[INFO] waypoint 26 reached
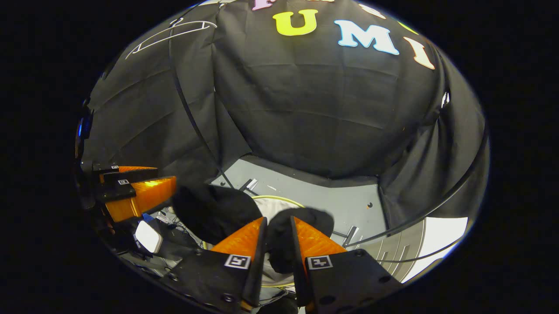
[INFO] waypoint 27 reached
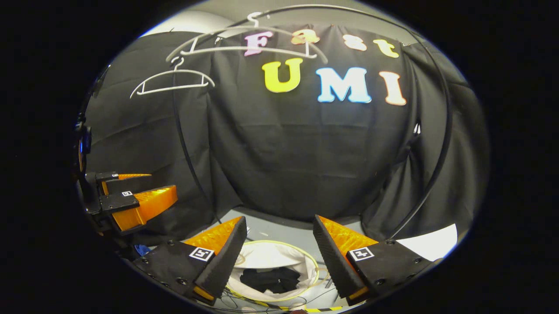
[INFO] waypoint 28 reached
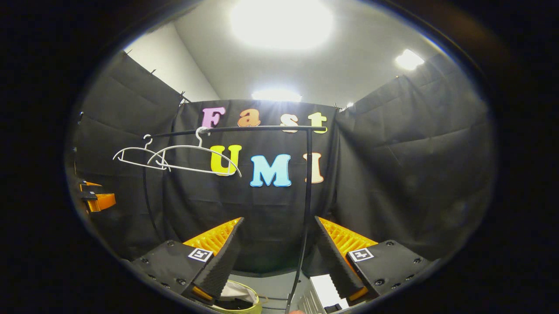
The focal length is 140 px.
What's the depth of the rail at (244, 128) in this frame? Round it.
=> About 19 inches.
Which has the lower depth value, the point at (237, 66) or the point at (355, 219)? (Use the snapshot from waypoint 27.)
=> The point at (237, 66), it seems.
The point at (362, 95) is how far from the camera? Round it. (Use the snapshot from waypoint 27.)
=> Around 27 inches.
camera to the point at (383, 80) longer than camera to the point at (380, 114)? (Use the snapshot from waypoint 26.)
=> No.
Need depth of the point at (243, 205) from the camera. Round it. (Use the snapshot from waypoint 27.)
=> Estimated at 47 inches.
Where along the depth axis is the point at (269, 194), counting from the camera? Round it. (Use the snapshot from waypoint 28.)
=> 44 inches from the camera.
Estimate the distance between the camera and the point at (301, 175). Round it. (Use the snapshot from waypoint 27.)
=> Around 39 inches.
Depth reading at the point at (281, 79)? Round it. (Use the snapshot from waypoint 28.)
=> Estimated at 96 inches.
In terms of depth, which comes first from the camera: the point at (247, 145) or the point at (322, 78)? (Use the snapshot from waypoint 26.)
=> The point at (322, 78), I think.
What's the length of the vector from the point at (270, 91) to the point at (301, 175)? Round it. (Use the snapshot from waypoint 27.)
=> Best guess: 28 inches.
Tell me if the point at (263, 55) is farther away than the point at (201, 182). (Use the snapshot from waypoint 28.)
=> Yes.
